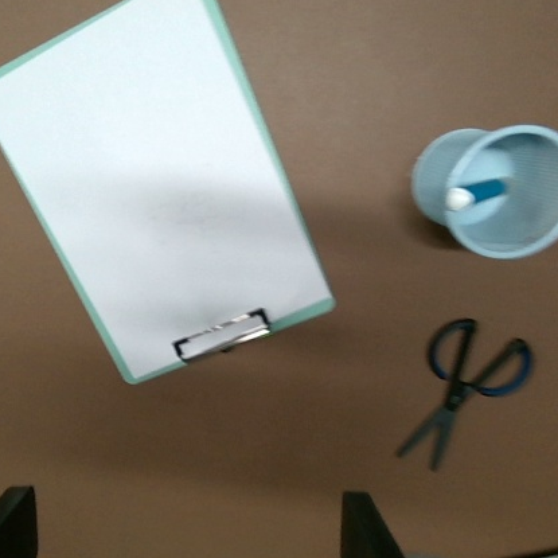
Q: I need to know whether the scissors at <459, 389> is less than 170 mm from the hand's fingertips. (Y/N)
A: N
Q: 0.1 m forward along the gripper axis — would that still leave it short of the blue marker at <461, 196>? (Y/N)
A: Y
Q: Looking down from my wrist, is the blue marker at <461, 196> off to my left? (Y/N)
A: N
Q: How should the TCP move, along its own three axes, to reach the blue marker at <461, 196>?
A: right: 167 mm, up: 116 mm, forward: 191 mm
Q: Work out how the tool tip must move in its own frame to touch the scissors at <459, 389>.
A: right: 237 mm, down: 52 mm, forward: 331 mm
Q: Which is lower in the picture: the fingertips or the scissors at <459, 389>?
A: the fingertips
